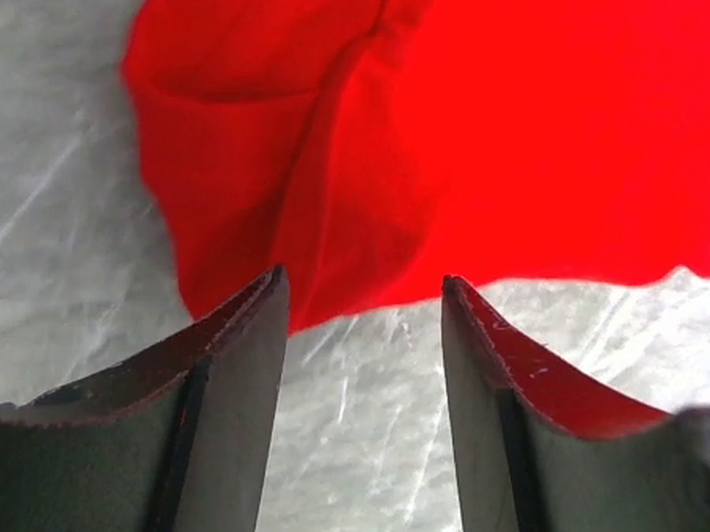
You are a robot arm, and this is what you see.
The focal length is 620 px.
Query: my fingertips and the red cloth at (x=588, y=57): how far apart, in inches?
Result: 4.3 inches
